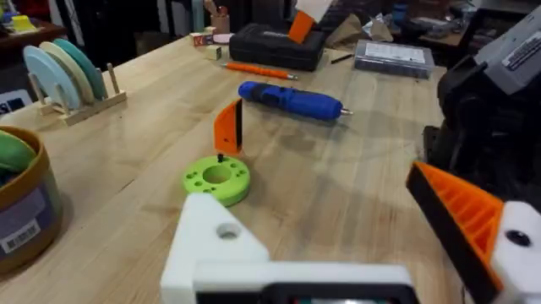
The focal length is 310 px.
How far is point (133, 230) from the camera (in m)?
0.349
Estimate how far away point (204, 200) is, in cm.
14.8
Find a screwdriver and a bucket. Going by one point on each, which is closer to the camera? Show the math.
Screwdriver: pixel (316, 105), depth ~ 55.1 cm
Bucket: pixel (30, 206), depth ~ 28.5 cm
Comparison: 28.5 < 55.1
Answer: bucket
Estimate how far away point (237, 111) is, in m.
0.446
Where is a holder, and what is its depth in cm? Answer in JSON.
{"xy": [90, 106], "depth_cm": 54.3}
